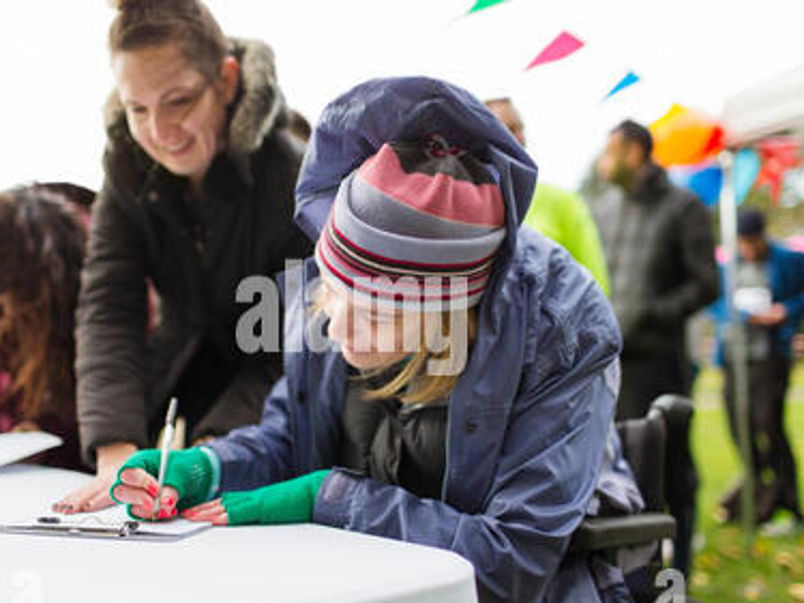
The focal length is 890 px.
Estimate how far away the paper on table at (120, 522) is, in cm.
94.8
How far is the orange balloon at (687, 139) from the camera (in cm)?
344.7
